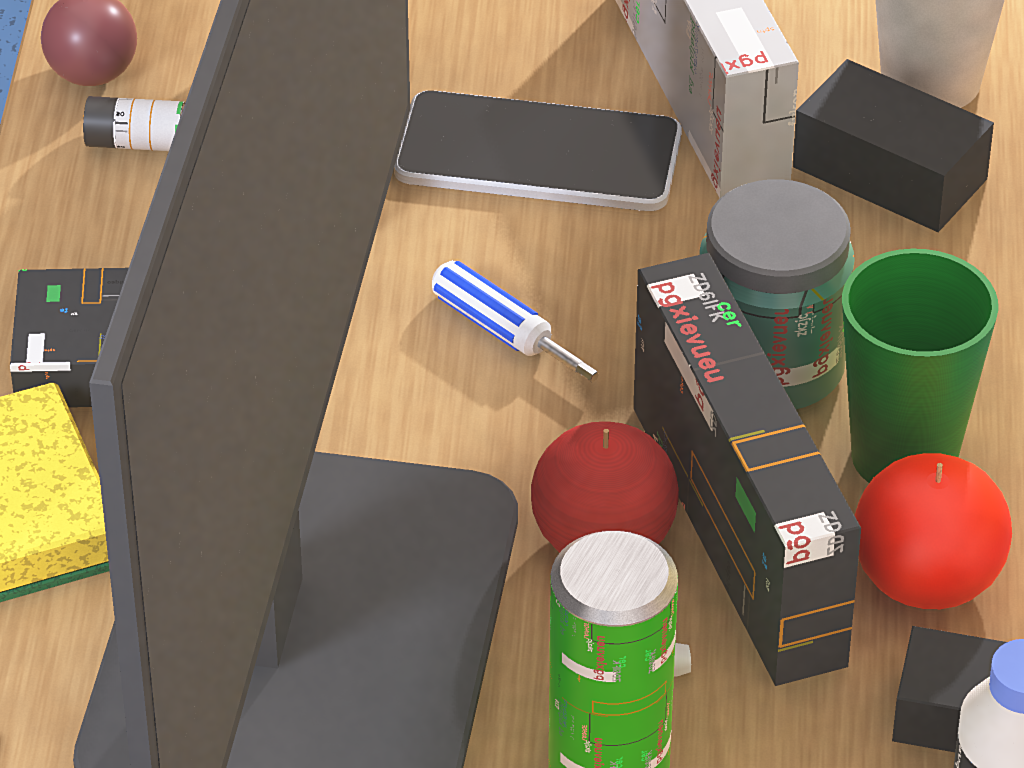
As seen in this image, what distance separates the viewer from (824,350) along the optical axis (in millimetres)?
1841

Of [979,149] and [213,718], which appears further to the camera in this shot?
[979,149]

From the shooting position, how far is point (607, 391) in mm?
1877

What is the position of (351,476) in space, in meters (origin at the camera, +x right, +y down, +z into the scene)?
(-0.075, 0.043, 1.823)

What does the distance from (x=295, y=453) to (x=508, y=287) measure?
0.968 ft

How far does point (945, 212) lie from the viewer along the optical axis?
1.954 metres

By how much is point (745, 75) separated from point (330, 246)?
0.318m

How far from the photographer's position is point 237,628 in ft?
5.149

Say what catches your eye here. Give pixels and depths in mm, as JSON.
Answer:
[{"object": "can", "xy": [612, 653], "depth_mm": 1609}, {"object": "block", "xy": [892, 145], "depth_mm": 1946}]

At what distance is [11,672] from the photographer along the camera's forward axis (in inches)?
68.88

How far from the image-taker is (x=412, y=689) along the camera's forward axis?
1.729 metres

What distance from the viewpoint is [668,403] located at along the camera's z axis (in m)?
1.805

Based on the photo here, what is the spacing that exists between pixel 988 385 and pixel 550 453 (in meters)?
0.240

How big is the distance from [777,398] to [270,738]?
27.2 centimetres

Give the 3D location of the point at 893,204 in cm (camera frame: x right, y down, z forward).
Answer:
(19.3, -9.1, 196.5)

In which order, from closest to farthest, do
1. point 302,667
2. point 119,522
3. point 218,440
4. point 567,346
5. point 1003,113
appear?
point 119,522, point 218,440, point 302,667, point 567,346, point 1003,113

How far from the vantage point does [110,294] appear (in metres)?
1.881

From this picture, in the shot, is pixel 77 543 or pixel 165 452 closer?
pixel 165 452
